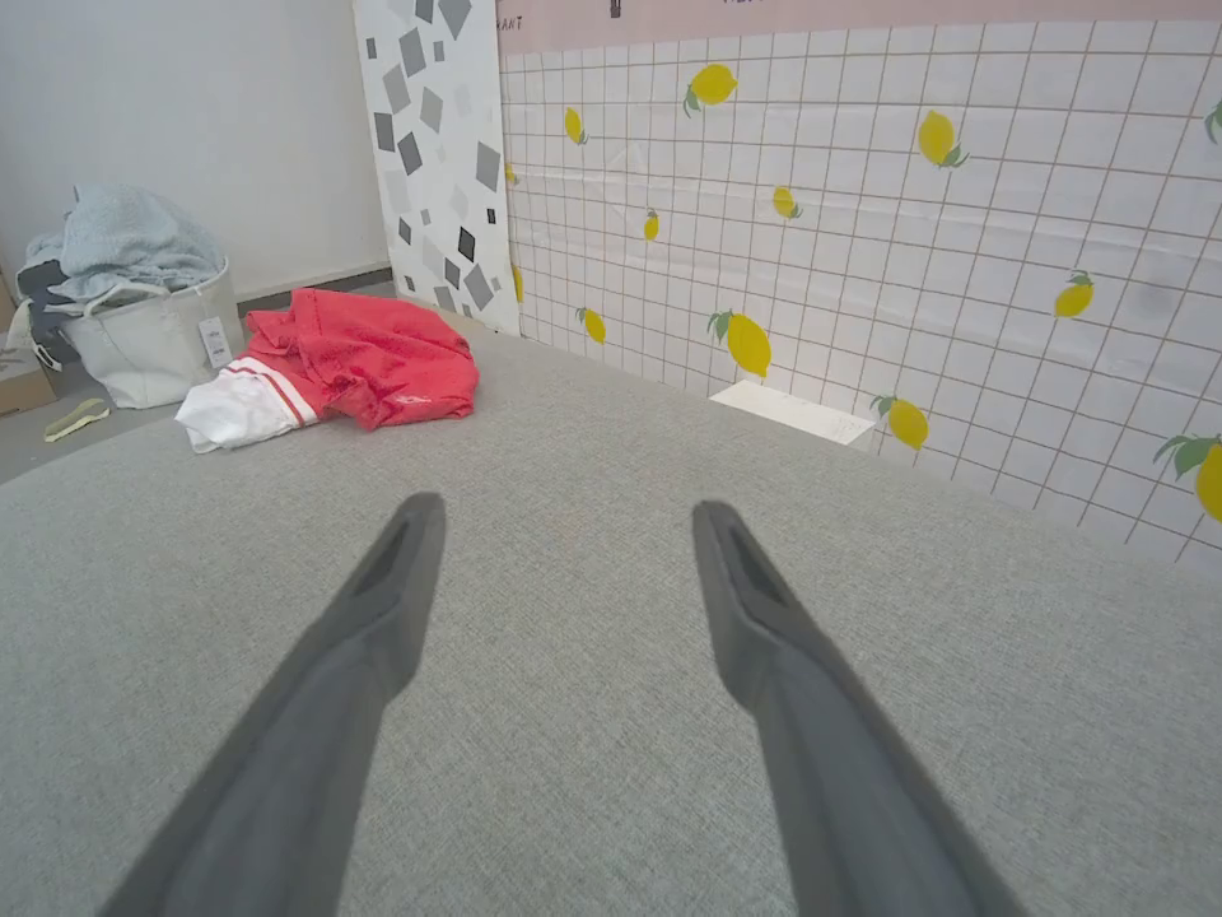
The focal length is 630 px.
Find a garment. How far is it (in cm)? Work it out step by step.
Position in the image: (360, 358)
Opposite edges: (216, 375), (466, 342)
Apparent size = sqrt((466 - 216)**2 + (375 - 342)**2) = 252 px
True size ~ 20.2 cm
Distance from the camera = focal length * true size / apparent size = 630 * 20.2 / 252 = 50.5 cm
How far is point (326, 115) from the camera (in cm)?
180.0
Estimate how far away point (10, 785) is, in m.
0.237
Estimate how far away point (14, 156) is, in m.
1.394
